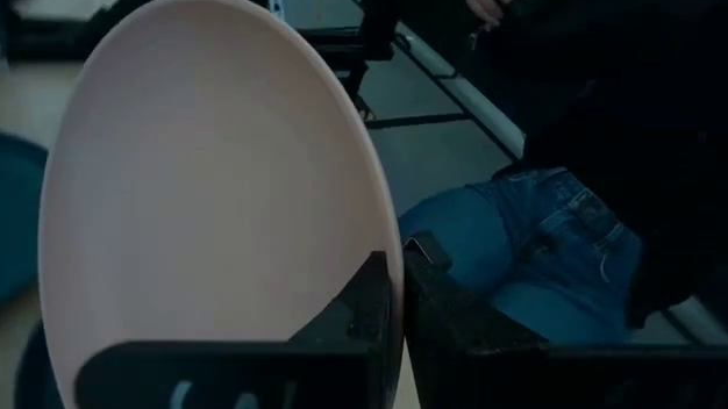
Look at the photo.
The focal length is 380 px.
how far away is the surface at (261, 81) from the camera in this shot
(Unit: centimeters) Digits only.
12.9
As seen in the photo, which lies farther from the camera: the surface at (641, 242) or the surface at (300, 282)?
surface at (641, 242)
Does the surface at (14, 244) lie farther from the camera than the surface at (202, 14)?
yes
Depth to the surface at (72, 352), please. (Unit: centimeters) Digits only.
16.0
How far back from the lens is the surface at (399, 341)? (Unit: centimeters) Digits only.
9.1
